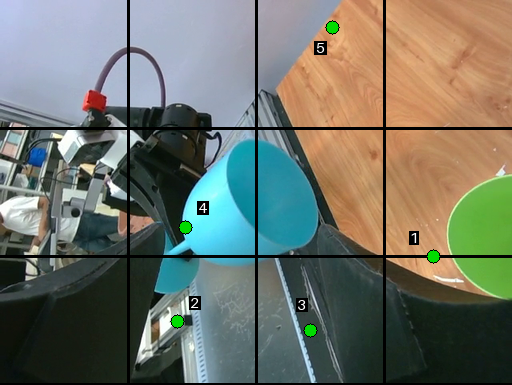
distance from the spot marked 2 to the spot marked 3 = 0.52 metres
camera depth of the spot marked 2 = 0.90 metres
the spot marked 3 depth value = 0.52 metres
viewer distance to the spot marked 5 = 0.64 metres
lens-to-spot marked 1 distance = 0.39 metres
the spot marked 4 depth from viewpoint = 0.24 metres
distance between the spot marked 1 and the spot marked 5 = 0.49 metres
